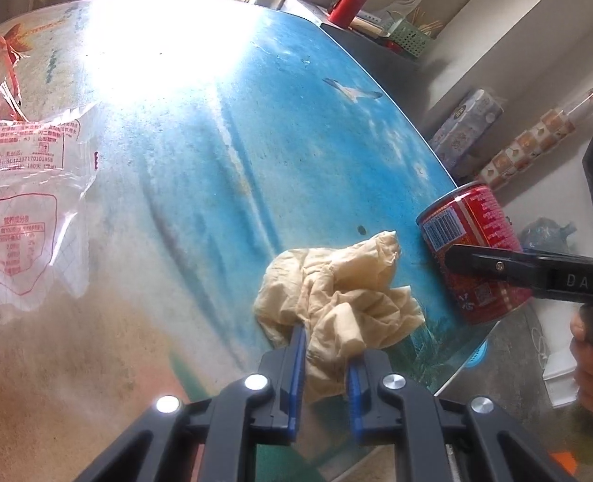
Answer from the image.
* **the point at column 146, row 449 depth value (millimeters):** 52
* **pixel of the crumpled beige tissue:** column 339, row 297
* **pixel of the can:** column 465, row 222
